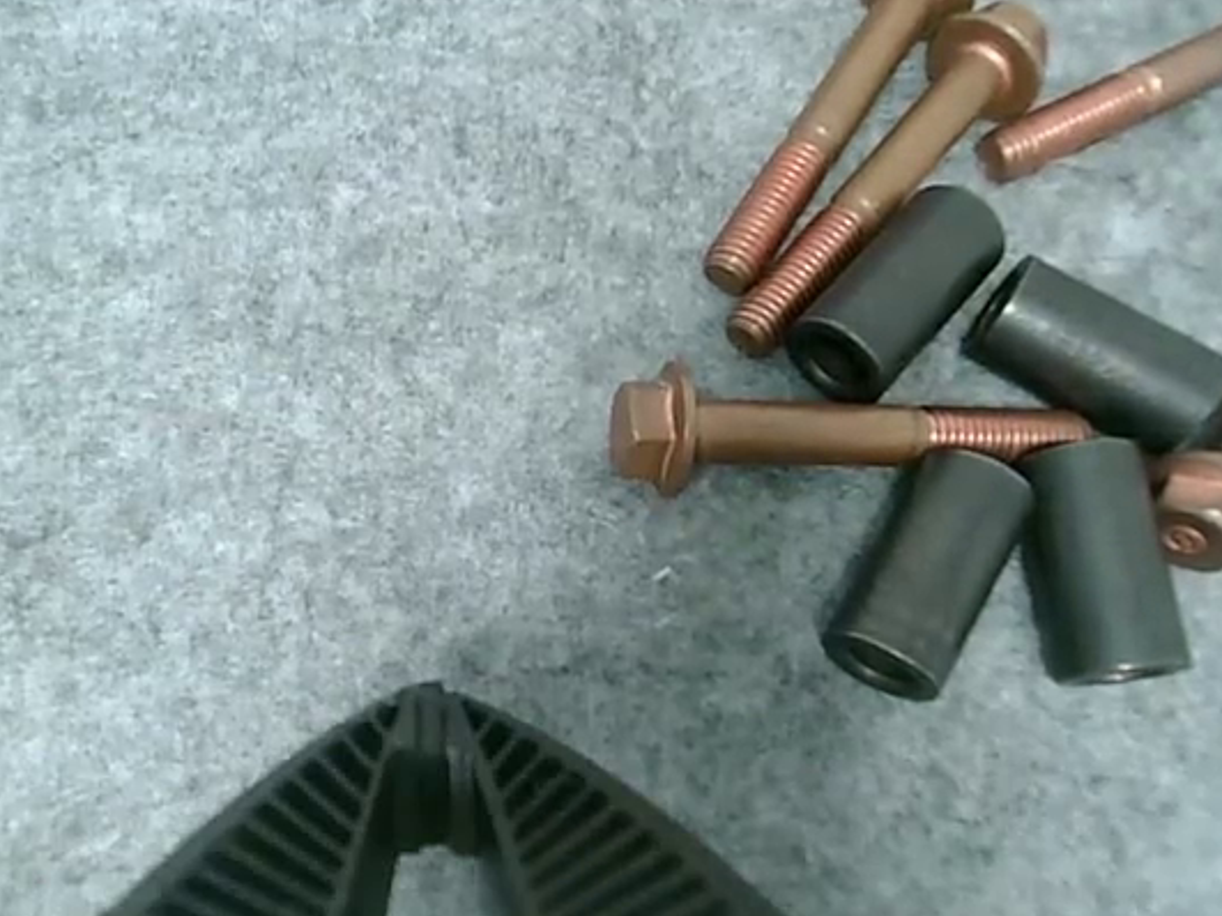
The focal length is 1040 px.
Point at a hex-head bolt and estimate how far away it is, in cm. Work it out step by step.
Position in the image: (1204, 482)
Endpoints: (1201, 452), (1201, 569)
Size in the image = 569 − 452 = 117 px
Real size ≈ 1.8 cm
Depth = focal length × real size ÷ size in the image = 1040 × 1.8 ÷ 117 = 16.0 cm
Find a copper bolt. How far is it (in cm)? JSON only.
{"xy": [1209, 60], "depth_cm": 18.1}
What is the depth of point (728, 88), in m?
0.187
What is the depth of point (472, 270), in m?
0.175
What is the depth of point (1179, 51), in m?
0.181
